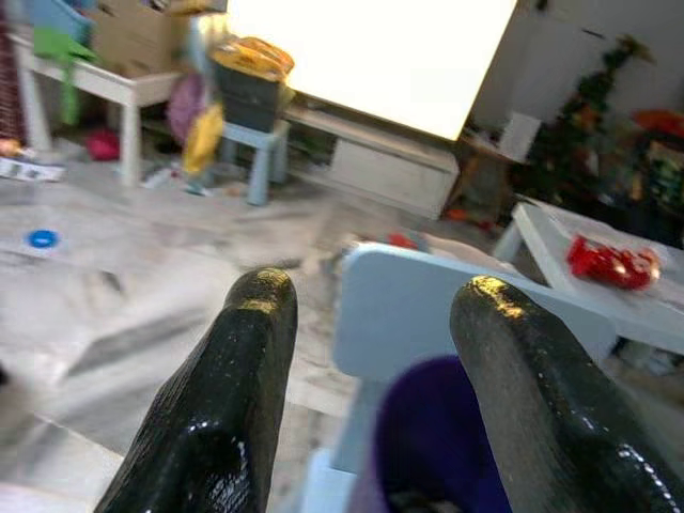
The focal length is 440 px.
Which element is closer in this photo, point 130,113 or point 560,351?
point 560,351

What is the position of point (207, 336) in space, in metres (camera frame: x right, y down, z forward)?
(-0.023, 0.014, 0.072)

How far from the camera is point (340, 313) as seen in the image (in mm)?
524

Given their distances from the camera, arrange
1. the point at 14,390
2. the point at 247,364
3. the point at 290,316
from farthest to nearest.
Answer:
the point at 14,390, the point at 290,316, the point at 247,364

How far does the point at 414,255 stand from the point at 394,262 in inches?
0.94

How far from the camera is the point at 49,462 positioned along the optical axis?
79.8 cm

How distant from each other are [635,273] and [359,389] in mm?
726

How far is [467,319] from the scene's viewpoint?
0.308ft

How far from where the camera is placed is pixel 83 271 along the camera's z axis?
3.825 ft

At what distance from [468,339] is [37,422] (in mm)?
1023

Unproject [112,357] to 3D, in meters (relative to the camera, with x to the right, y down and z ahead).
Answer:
(-0.532, 0.237, 0.981)

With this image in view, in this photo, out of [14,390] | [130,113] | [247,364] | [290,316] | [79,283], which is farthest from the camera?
[130,113]

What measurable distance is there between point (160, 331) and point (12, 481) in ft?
1.290

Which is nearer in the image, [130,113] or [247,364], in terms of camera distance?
[247,364]

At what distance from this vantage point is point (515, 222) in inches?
49.36

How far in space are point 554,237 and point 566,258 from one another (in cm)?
11.2

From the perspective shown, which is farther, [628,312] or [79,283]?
[79,283]

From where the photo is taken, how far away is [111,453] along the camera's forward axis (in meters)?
0.829

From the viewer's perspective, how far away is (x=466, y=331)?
0.093m

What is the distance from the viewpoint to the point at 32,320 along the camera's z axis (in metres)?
1.001

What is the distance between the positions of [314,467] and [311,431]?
14.15 inches

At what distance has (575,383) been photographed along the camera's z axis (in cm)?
6.3

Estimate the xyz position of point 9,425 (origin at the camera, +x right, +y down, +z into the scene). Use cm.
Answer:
(-64.4, 32.9, 82.4)
